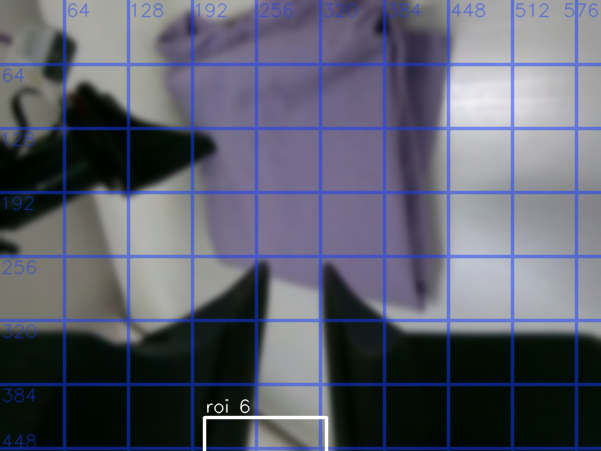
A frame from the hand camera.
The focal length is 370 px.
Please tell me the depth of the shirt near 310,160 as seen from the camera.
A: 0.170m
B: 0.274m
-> B
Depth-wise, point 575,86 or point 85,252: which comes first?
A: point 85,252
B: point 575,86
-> B
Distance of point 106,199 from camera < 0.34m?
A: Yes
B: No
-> B
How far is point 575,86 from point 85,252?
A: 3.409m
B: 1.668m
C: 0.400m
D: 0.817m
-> D
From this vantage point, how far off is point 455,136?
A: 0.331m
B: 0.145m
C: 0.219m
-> C
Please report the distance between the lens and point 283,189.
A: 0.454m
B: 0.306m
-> B
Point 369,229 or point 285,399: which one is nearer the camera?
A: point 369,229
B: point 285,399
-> A
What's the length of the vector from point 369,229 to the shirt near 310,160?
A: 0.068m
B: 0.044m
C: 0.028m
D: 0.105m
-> A
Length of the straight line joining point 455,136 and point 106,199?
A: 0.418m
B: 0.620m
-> B
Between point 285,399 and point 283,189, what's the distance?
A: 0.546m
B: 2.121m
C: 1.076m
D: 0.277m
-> D
